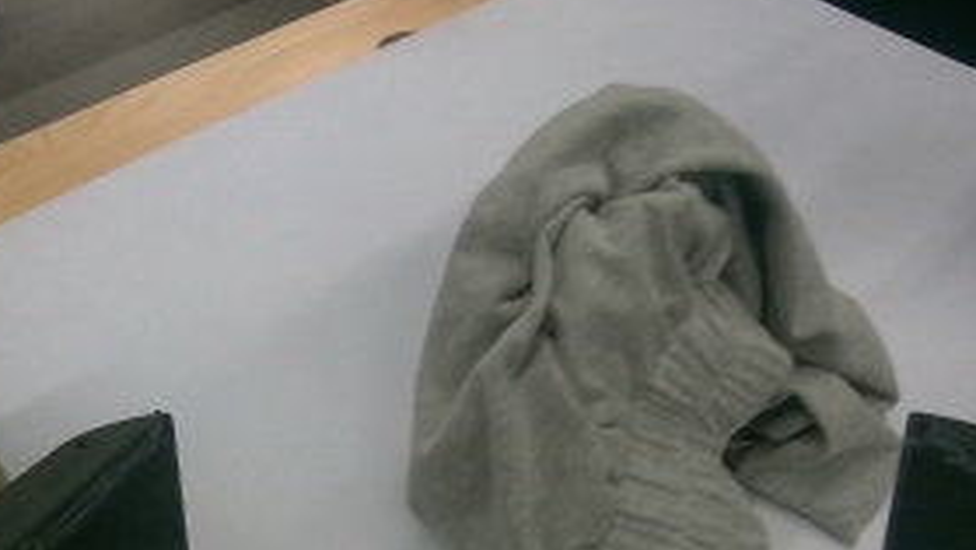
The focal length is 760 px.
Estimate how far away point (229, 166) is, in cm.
42.6
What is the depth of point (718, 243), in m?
0.250
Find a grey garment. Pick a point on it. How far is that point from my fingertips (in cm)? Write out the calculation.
Where the fingertips would meet: pixel (529, 443), depth ≈ 11.4 cm
Grey garment: pixel (659, 369), depth ≈ 24.3 cm
Forward = object depth − fingertip depth = 24.3 − 11.4 = 12.9 cm
Right of the fingertips ≈ 5.3 cm
Down from the fingertips ≈ -1.5 cm
Total distance = √(forward² + right² + down²) = √(12.9² + 5.3² + (-1.5)²) = 14.0 cm
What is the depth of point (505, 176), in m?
0.255
